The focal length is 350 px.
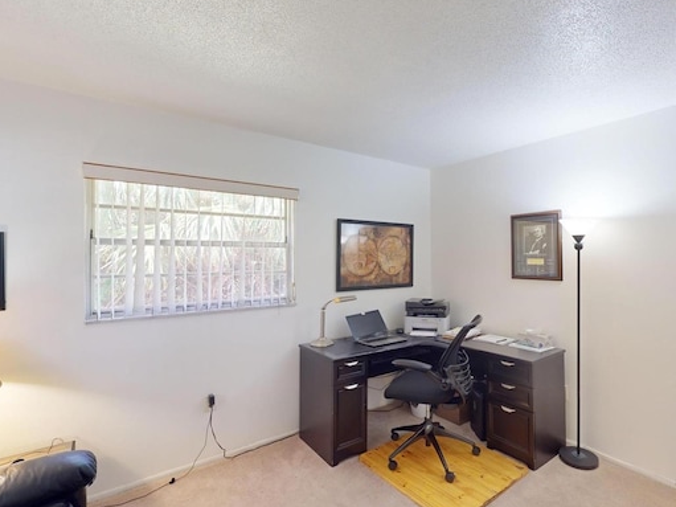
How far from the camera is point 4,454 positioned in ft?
6.27

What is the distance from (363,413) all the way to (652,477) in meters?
1.96

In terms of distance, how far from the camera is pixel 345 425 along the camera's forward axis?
102 inches

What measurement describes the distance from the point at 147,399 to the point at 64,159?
159 cm

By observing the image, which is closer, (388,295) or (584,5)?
(584,5)

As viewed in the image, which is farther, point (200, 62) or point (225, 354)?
point (225, 354)

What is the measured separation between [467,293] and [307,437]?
204 centimetres

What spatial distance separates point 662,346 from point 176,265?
10.9 feet

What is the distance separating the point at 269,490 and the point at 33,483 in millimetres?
1315

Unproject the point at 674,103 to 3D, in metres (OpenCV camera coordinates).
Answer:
(2.18, -0.97, 2.27)

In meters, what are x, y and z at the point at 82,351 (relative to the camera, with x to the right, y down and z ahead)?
(-1.56, 0.60, 2.13)

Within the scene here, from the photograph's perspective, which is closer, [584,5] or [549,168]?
[584,5]

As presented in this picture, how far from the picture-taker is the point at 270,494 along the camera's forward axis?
2213mm

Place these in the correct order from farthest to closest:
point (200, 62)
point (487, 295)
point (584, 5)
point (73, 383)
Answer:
point (487, 295)
point (73, 383)
point (200, 62)
point (584, 5)

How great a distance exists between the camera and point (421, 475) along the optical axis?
2.39 meters

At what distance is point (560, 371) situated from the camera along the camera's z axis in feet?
8.88

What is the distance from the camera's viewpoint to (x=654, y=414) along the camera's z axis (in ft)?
7.73

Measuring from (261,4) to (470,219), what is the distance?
2.80m

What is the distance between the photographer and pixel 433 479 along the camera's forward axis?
2.34 metres

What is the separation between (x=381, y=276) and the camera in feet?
11.6

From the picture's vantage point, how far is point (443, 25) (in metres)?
1.48

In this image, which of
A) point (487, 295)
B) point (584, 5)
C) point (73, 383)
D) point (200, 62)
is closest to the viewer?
point (584, 5)

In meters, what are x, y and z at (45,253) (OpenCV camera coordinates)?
(-1.70, 0.00, 2.03)
